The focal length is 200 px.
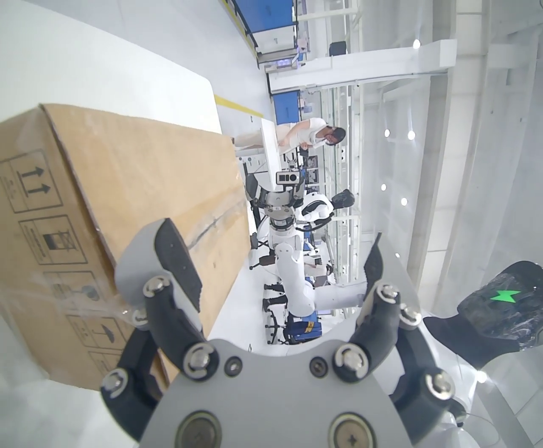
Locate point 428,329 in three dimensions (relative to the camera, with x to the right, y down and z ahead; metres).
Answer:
(0.379, 0.265, 0.488)

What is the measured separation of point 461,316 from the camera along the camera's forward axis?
0.475 m

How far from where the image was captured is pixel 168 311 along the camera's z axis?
69mm

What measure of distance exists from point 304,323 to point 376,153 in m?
5.251

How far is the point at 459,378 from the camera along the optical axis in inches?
15.84

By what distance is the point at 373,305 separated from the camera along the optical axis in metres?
0.077

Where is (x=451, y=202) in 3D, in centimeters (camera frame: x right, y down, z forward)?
(418.1, -50.7, 469.3)

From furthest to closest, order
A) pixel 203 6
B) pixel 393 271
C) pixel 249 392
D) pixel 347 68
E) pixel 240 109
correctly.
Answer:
pixel 347 68, pixel 240 109, pixel 203 6, pixel 393 271, pixel 249 392

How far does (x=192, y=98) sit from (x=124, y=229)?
22.36 inches

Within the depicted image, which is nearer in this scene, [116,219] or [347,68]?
[116,219]

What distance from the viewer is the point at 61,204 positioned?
0.367 feet

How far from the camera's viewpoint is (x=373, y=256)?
0.352ft

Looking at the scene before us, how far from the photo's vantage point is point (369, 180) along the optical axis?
20.863 ft

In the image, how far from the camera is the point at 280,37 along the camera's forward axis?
162.40 inches

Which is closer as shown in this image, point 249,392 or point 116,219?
point 249,392

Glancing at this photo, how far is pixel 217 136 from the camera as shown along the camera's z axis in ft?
1.017

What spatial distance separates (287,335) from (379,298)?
4271 mm

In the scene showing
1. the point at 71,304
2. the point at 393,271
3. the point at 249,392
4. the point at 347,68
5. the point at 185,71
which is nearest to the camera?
the point at 249,392

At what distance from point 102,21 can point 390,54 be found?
566.2 cm

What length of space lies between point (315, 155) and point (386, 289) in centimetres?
706.1

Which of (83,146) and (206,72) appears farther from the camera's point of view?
(206,72)

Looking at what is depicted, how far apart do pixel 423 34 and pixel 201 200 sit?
6.177 m

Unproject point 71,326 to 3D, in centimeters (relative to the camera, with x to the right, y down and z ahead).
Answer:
(-16.4, 8.1, 14.9)
